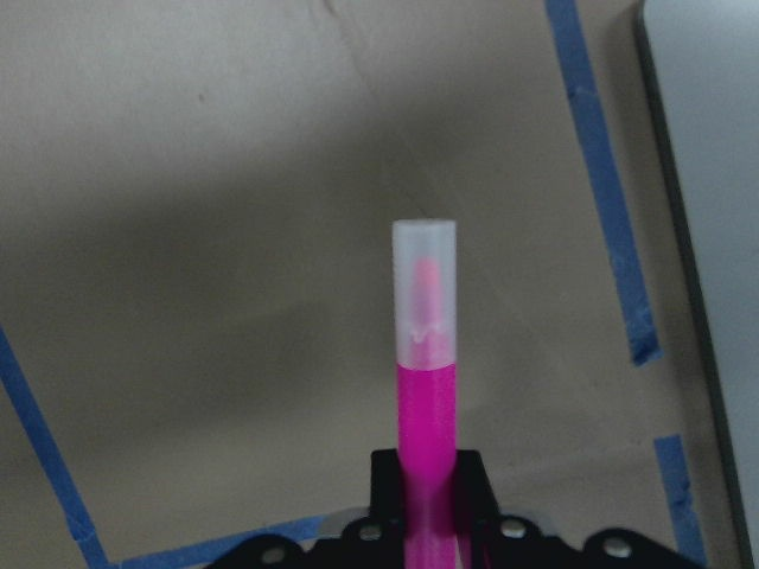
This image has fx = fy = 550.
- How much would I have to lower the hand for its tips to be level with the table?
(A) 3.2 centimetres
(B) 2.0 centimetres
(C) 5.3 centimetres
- C
